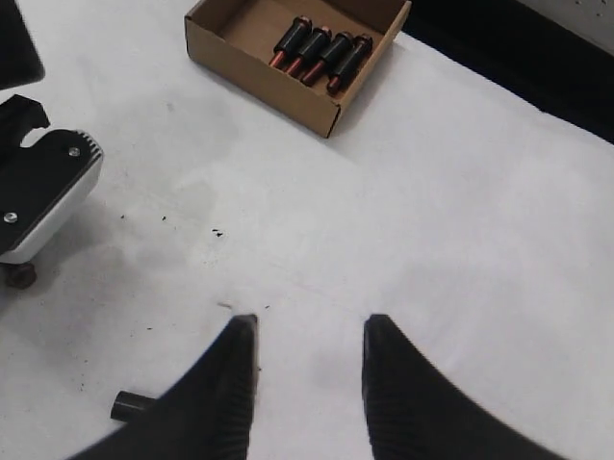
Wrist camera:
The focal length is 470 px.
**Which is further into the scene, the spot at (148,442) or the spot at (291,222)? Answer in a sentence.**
The spot at (291,222), it's more distant.

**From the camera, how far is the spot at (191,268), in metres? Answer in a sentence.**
It's 0.357 meters away.

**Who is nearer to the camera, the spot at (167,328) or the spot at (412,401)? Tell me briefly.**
The spot at (412,401), I think.

